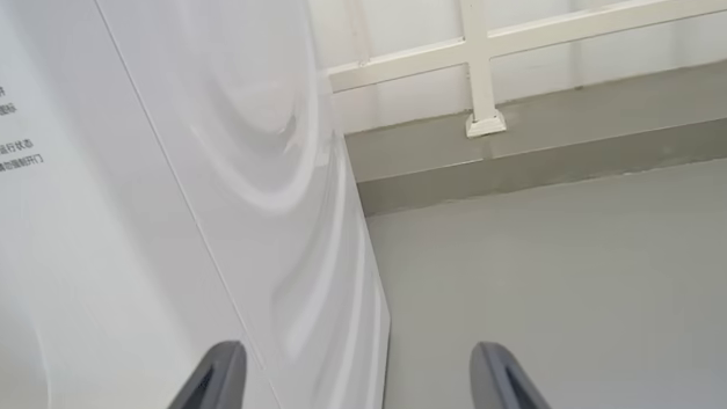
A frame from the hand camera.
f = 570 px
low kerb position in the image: 699,118
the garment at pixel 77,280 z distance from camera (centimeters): not in frame
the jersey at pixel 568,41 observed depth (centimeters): not in this picture
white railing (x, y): 642,9
